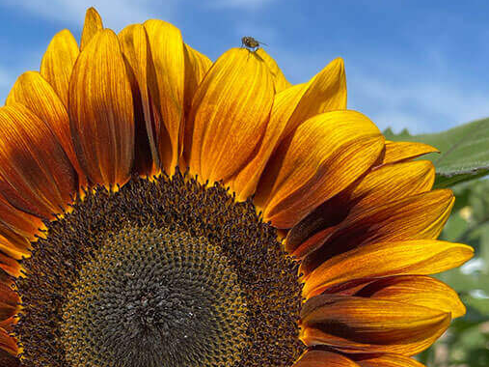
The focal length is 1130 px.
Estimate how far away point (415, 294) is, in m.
0.243
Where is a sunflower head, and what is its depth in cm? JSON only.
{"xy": [155, 324], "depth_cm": 27.3}
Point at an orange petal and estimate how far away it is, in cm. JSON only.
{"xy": [388, 262], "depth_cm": 24.8}
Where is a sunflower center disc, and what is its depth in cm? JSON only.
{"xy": [155, 322], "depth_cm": 27.2}
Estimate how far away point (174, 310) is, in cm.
27.3
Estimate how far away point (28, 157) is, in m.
0.269
